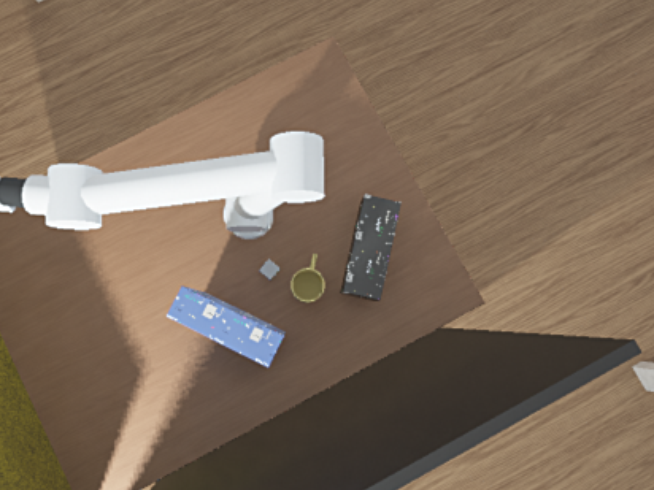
[request] Is it the box at (226, 324) or the surface at (364, 229) that's farther from the camera?
[reply] the surface at (364, 229)
[request] which one is more distant the surface at (199, 400) or the surface at (380, 379)
[reply] the surface at (380, 379)
[request] Depth to the surface at (299, 287), please.
[reply] 121.6cm
[request] What's the z-distance of the surface at (486, 54) from the camera?
[reply] 218.3cm
[request] In this picture, how far from the camera is the surface at (92, 206)?
[reply] 84.4cm
[request] How far off is the surface at (383, 243) from whoever took this picture?
[reply] 116.6cm
[request] What distance separates the box at (226, 324) from the surface at (383, 243)?
[reply] 39.1cm
[request] Could you work out the distance between the surface at (299, 287) and the surface at (199, 400)?
[reply] 32.3cm
